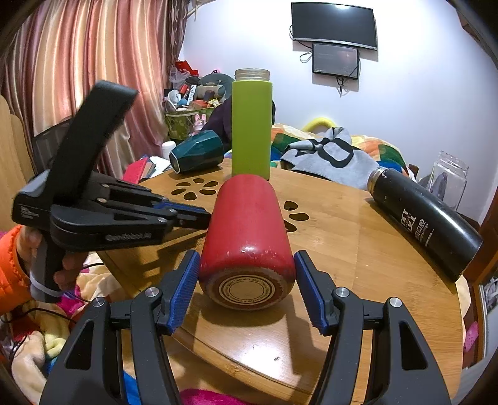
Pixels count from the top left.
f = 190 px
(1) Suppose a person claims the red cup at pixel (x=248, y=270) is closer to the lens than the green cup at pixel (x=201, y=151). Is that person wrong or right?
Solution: right
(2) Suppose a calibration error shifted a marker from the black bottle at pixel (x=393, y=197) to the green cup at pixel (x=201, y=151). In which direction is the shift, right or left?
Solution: left
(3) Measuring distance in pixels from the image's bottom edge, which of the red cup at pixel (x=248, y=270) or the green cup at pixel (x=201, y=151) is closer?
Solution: the red cup
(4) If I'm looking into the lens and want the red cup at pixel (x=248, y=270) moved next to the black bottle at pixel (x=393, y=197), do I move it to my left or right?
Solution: left
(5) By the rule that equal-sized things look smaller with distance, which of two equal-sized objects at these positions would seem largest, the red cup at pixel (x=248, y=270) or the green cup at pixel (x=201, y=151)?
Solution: the red cup
